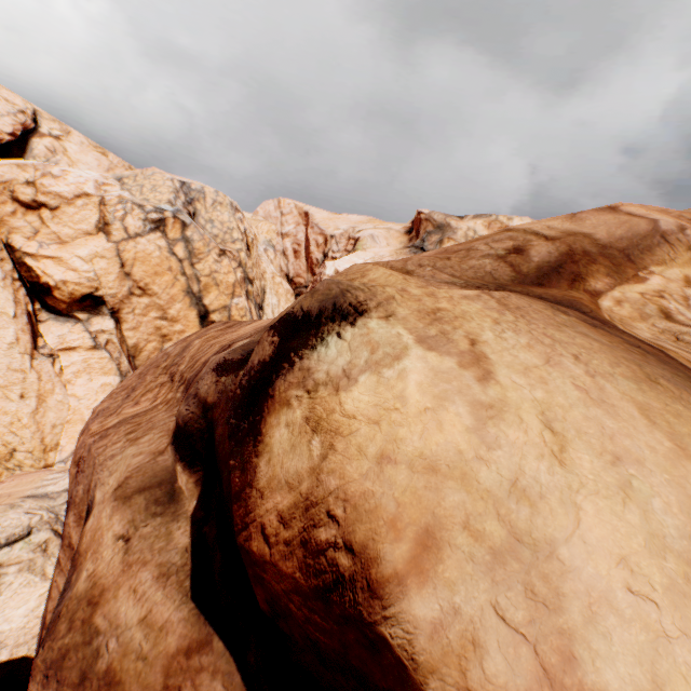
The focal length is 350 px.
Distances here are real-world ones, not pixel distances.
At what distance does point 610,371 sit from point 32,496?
2012 centimetres

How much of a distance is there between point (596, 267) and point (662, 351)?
2241mm

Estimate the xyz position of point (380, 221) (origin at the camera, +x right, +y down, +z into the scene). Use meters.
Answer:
(4.62, -16.27, 45.47)

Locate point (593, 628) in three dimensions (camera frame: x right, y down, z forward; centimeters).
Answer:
(76, 87, 105)

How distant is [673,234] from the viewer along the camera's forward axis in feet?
17.2

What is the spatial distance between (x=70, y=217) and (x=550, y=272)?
28902mm

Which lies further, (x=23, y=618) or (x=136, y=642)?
(x=23, y=618)

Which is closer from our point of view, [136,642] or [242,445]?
[242,445]

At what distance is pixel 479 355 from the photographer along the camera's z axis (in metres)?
2.01

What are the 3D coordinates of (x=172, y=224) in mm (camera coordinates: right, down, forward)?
(-13432, -9415, 26781)

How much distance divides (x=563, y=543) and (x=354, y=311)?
5.04ft

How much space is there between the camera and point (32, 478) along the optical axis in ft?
51.7

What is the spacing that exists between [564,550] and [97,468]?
6557 millimetres

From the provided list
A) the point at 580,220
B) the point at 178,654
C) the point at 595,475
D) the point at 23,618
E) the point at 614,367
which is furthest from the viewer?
the point at 23,618

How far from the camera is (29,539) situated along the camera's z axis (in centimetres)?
1316

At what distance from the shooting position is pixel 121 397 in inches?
297

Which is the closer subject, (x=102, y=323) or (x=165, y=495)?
(x=165, y=495)

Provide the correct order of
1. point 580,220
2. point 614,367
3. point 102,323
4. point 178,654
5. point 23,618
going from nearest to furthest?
point 614,367 < point 178,654 < point 580,220 < point 23,618 < point 102,323

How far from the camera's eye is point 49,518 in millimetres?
13922

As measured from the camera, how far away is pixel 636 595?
110 centimetres

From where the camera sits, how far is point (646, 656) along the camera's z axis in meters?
1.00

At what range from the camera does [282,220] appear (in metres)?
48.8

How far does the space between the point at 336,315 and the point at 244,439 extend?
3.20 feet
